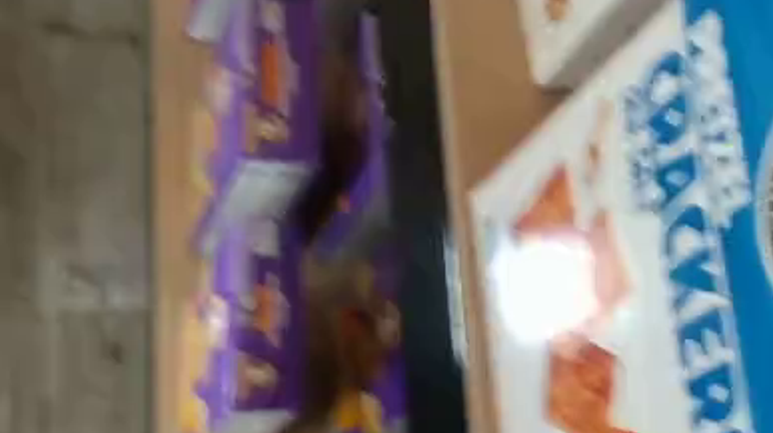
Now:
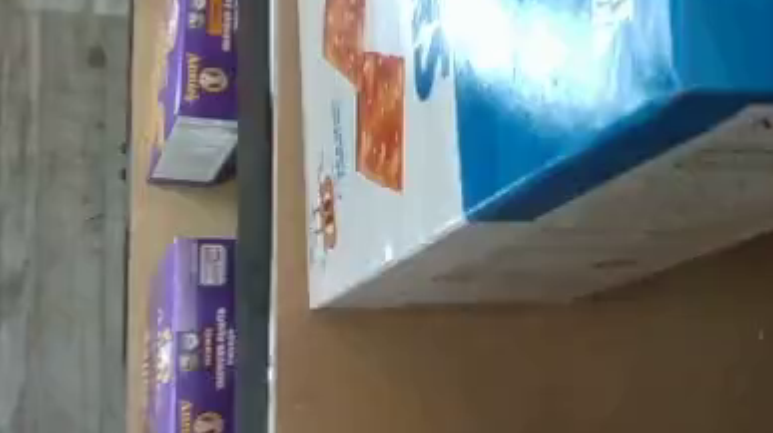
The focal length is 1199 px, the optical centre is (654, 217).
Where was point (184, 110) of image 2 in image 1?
[236, 406]
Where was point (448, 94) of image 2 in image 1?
out of view
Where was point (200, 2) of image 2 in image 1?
[250, 303]
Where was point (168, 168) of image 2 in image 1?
out of view
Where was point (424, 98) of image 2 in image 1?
out of view
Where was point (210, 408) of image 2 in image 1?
out of view
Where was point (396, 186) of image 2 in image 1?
out of view
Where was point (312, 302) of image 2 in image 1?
out of view
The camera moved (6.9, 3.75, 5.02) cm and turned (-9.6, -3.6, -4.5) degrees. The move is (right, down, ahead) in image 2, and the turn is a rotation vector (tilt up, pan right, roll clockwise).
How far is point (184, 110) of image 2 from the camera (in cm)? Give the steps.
In image 1: (236, 406)
Lens distortion: small
Without the rotation = (236, 406) rotated by (9.6, 3.6, 4.5) degrees = (317, 173)
Parallax in x = 317 − 184 = 133 px
Pixels from centre = 317 − 654 = -337 px
Depth = (focal length × move right − pixels from centre × move ahead) / parallax = (1199 × 6.9 − (-337) × 5.02) / 133 = (8273.1 − (-1691.74)) / 133 = 9964.84 / 133 = 74.9 cm
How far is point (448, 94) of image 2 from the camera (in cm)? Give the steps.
In image 1: out of view, so can't triangulate
Estimated depth ≈ 20.7 cm
